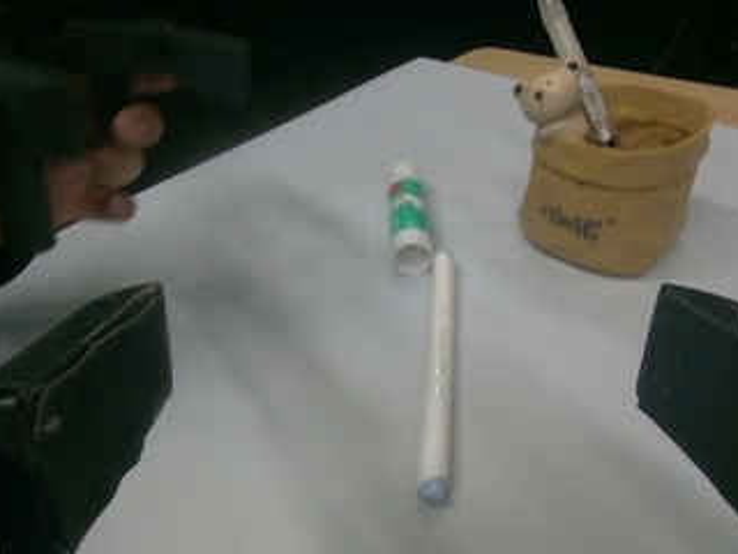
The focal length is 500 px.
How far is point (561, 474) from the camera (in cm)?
19.7
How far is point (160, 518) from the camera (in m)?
0.219
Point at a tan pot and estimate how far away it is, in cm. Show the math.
Position in the image: (605, 201)
Endpoints: (587, 266), (638, 86)
Size in pixels = √((638 − 587)² + (266 − 86)²) = 187 px
True size ≈ 9.7 cm
Depth = focal length × true size / size in pixels = 500 × 9.7 / 187 = 25.9 cm
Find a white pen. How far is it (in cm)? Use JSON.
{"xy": [437, 442], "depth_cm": 20.8}
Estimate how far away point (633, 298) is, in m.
0.254
